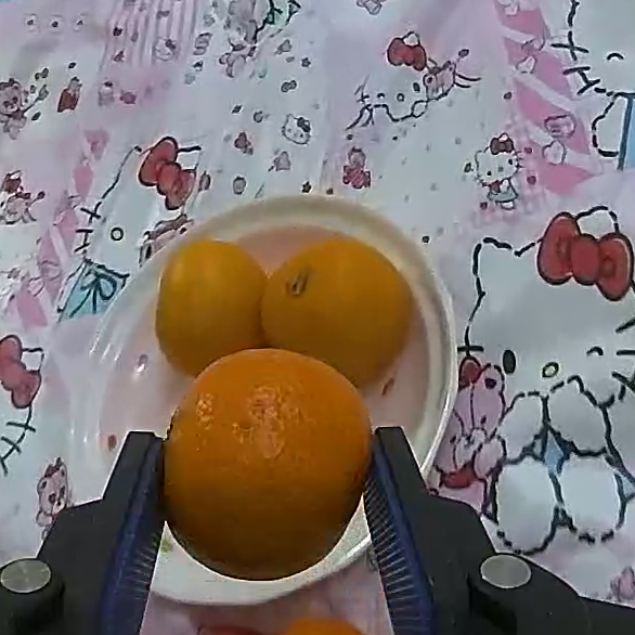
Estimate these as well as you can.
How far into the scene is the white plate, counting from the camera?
34.6 centimetres.

